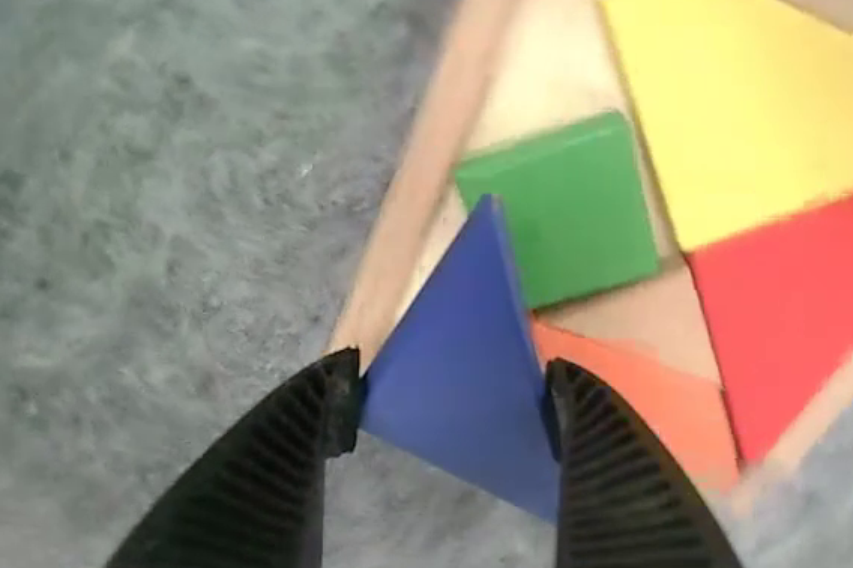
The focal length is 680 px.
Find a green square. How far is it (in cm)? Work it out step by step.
Location: (562, 208)
Edges: (537, 135), (586, 294)
Apparent size = sqrt((586 - 537)**2 + (294 - 135)**2) = 166 px
True size ~ 3.7 cm
Distance from the camera = focal length * true size / apparent size = 680 * 3.7 / 166 = 15.2 cm
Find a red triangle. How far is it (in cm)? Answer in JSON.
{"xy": [805, 281], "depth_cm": 15.8}
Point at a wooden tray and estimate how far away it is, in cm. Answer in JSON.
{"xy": [412, 229], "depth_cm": 14.8}
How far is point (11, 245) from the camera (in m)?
0.15
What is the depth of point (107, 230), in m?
0.15
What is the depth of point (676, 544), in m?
0.08
